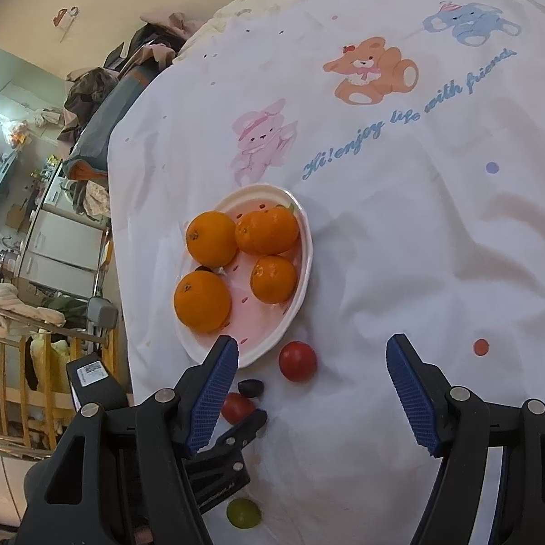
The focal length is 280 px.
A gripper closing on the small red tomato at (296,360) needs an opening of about 3 cm.
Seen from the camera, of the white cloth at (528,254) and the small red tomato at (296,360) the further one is the small red tomato.
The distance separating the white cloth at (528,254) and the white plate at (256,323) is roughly 24 cm.
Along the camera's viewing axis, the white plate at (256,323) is 26 cm out.
